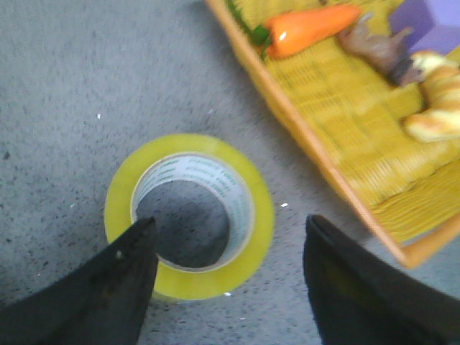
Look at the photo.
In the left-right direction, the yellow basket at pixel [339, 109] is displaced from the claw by 11.2cm to the right.
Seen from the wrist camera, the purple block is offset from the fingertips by 21.9cm to the right.
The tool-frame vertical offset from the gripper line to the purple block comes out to 7.6cm up.
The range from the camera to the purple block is 37.8cm.
